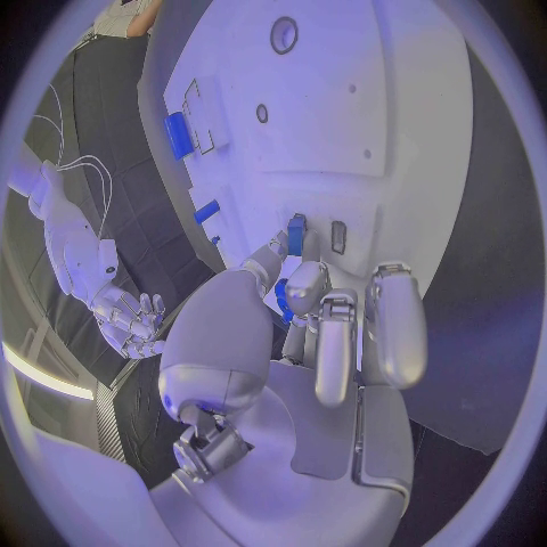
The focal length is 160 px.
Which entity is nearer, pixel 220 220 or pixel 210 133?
pixel 210 133

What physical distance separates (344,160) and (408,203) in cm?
4.6

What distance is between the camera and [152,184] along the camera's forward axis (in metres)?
0.773

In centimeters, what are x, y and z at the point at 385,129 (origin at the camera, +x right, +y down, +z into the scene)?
(5.8, -6.2, 5.6)

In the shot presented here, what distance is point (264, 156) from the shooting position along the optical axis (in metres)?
0.122

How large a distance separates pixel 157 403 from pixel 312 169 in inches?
47.30

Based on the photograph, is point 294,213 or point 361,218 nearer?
point 361,218

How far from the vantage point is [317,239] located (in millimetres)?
123

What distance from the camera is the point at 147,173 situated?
731mm

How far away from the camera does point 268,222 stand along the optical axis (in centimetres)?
17.4

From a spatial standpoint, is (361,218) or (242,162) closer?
(361,218)

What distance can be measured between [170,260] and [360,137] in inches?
52.13

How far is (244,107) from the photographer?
0.107 metres

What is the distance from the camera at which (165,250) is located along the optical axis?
0.993 metres

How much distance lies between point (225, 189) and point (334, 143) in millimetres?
160

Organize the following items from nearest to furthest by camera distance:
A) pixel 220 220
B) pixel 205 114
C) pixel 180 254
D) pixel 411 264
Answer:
1. pixel 411 264
2. pixel 205 114
3. pixel 220 220
4. pixel 180 254

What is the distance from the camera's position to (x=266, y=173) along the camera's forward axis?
0.138 metres

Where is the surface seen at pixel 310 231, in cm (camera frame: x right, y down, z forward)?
(2.8, -2.9, 12.4)

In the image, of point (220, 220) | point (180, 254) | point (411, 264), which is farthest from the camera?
point (180, 254)

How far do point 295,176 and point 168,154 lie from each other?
17.13 inches

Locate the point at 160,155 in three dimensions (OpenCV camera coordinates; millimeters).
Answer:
(-396, -326, 375)

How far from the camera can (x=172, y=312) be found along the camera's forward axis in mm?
1155

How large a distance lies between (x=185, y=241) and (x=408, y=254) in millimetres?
1332
